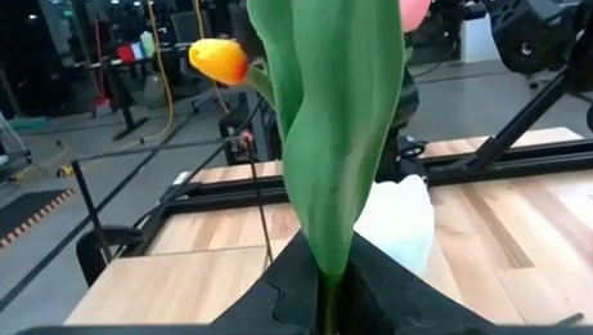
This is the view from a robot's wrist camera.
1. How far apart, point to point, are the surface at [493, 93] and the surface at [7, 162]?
About 4.20 m
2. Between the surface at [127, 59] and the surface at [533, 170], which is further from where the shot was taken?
The surface at [127, 59]
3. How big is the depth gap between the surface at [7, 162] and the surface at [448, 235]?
About 3.01 m
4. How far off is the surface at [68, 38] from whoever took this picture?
About 4.48 m
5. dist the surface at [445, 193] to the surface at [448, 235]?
About 0.11 m
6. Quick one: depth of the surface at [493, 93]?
About 3.53 m
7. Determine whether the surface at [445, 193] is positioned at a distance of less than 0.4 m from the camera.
No
